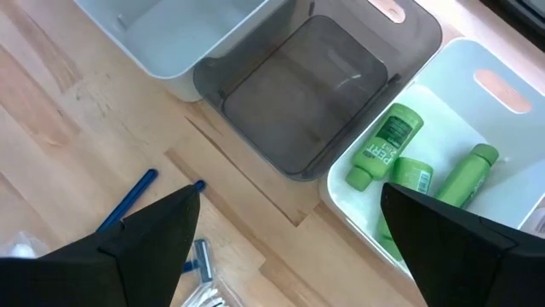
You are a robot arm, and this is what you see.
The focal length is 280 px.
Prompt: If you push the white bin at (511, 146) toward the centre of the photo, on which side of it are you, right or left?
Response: right

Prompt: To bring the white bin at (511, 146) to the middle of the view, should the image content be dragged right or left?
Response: left

